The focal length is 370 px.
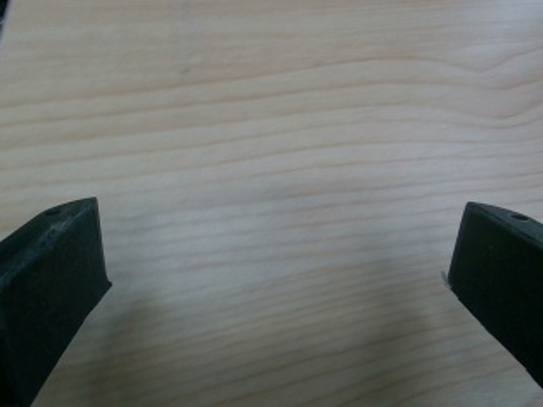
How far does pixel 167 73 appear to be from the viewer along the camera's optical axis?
14.8cm

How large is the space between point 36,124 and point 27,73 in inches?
1.15

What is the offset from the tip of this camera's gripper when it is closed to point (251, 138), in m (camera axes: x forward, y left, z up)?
(0.021, 0.008, 0.031)

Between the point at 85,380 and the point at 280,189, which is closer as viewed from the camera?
the point at 85,380

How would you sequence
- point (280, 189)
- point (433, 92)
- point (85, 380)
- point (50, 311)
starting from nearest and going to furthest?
point (50, 311) → point (85, 380) → point (280, 189) → point (433, 92)

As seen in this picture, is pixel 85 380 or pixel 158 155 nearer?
pixel 85 380

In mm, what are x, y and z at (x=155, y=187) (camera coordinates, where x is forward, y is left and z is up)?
(123, 40, 6)

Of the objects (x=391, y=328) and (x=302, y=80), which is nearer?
(x=391, y=328)

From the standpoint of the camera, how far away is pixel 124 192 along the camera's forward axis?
12.2cm

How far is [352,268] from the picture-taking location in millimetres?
114

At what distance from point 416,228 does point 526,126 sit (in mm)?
64

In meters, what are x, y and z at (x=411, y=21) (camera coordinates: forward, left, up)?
(0.170, -0.062, 0.082)

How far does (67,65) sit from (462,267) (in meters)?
0.16

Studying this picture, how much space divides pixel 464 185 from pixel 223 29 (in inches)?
4.61

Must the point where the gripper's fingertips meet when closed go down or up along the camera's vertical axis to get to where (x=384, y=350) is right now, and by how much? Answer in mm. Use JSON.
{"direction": "down", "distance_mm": 33}

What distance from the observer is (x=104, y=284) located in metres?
0.10

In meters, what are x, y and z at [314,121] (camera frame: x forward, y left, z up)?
(0.140, -0.016, 0.031)

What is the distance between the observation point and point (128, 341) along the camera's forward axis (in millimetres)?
100

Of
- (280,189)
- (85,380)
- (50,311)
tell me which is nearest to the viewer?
(50,311)

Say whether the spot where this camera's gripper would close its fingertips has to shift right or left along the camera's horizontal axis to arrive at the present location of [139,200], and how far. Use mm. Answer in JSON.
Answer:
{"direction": "left", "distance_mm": 45}

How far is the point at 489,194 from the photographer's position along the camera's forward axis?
5.06 inches

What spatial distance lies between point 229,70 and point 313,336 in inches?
4.20

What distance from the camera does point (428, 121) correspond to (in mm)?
142

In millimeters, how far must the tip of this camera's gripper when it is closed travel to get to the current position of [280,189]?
17

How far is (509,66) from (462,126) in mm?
42

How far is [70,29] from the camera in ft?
0.52

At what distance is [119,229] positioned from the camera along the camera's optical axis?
0.12 meters
